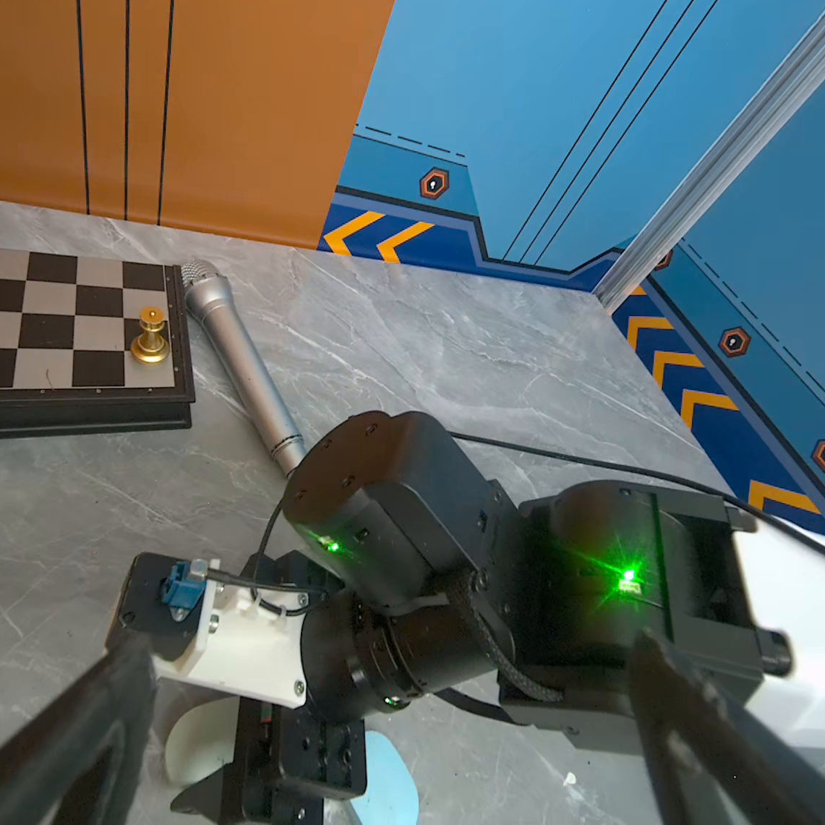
Along the gripper's pointing direction, how far is the fingertip plane from the silver microphone at column 210, row 302? (Unit: millimeters) A rough figure will do. Don't use digits. -> Three hundred ninety-seven millimetres
By how much, and which way, is the silver microphone at column 210, row 302 off to the side of the gripper? (Unit: millimeters) A rough figure will do. Don't use digits. -> One hundred seventy-two millimetres left
